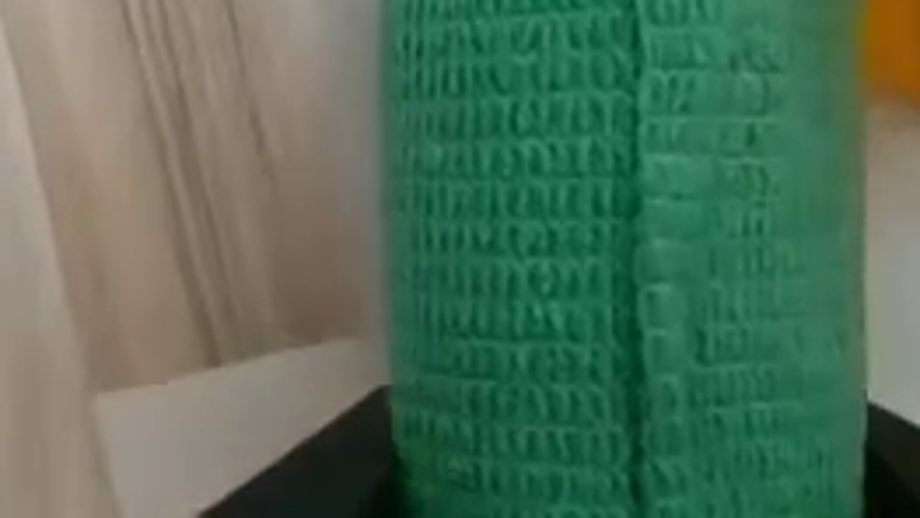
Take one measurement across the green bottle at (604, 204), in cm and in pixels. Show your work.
Actual span ~ 3.6 cm
Endpoints: (386, 204), (865, 204)
Apparent span = 865 - 386 = 479 px
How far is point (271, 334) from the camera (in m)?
0.111
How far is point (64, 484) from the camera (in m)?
0.110
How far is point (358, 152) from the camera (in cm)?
11.1
